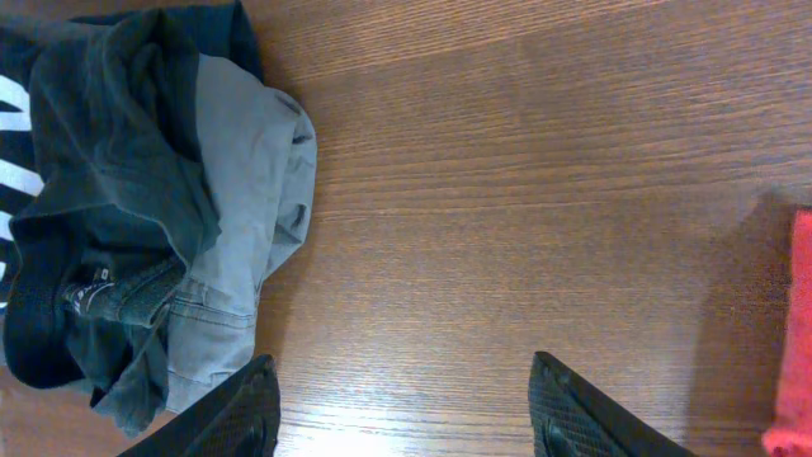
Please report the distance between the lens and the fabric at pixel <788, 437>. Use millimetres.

217 millimeters

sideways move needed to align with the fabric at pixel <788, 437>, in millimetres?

right by 203 millimeters

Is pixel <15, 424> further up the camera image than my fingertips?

no

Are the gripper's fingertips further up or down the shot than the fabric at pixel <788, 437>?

up

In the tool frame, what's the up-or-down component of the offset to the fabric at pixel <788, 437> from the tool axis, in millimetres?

down by 123 millimeters

